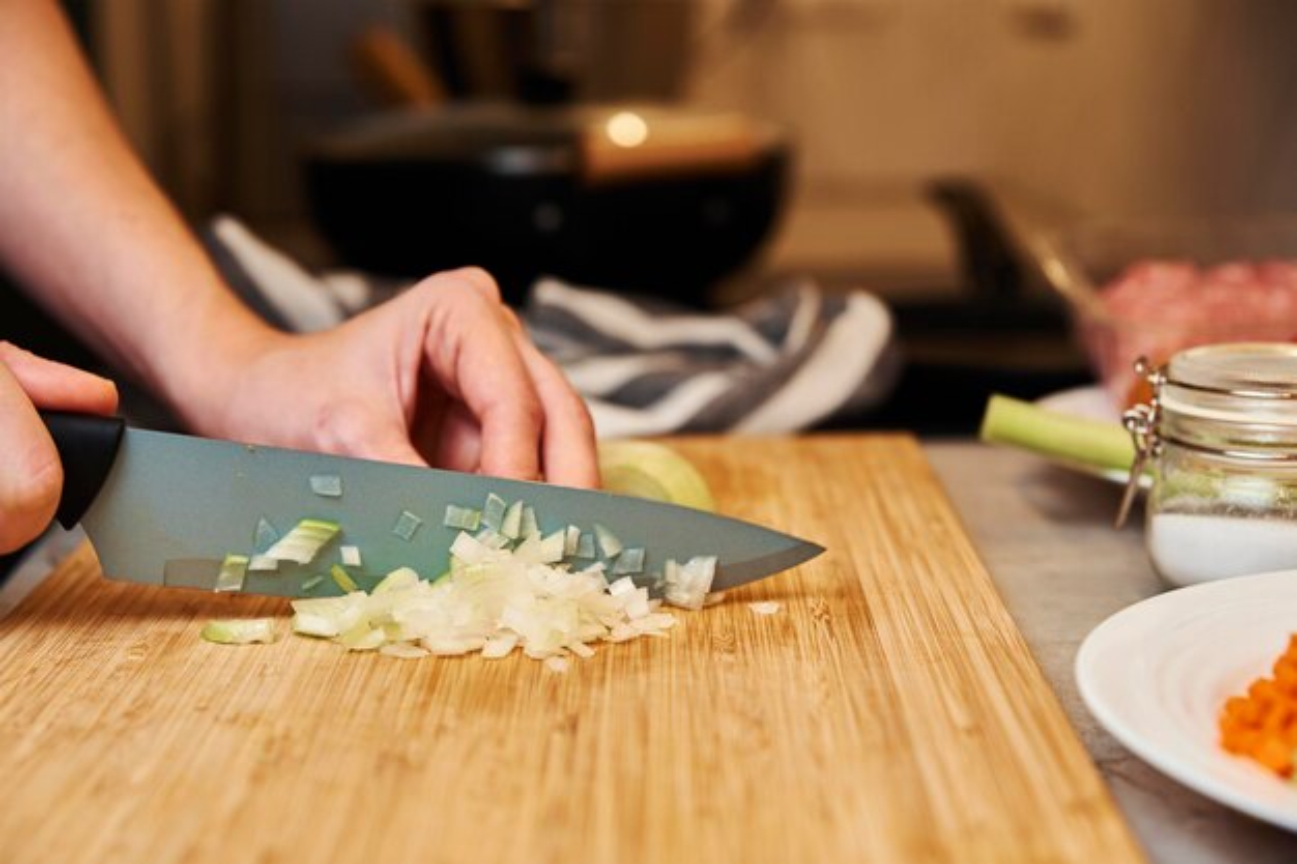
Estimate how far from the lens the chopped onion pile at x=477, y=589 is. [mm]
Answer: 734
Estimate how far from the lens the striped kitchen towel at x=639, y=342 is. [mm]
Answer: 1091
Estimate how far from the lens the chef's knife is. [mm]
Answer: 756
